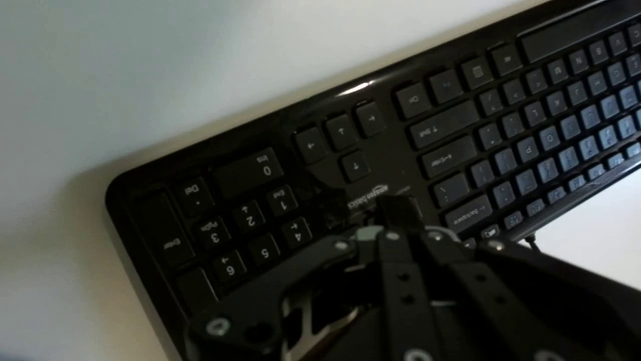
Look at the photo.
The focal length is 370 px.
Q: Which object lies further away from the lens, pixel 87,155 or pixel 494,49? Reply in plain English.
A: I'd go with pixel 494,49.
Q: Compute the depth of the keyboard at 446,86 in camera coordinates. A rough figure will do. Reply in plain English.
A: I'd say 220 millimetres.
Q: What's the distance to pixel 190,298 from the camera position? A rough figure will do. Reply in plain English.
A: Around 183 millimetres.
